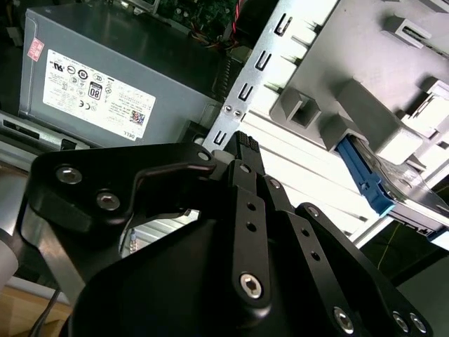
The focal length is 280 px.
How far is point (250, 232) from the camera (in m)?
0.082
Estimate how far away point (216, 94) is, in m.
0.208
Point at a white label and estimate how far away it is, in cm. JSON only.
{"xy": [81, 91], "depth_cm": 20.1}
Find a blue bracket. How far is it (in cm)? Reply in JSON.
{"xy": [367, 180], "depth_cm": 26.8}
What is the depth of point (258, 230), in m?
0.084
